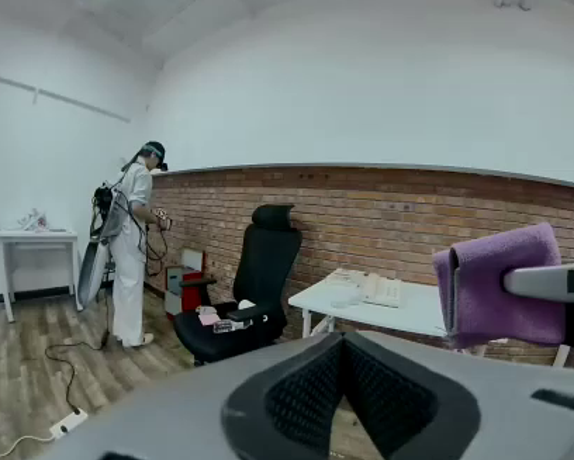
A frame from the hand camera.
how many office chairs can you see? There is one office chair.
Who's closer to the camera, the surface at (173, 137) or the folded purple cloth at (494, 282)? the folded purple cloth at (494, 282)
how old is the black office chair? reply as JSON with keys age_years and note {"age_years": null, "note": "can't tell the chair's age from the photo"}
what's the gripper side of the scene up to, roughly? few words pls Handling a folded cloth
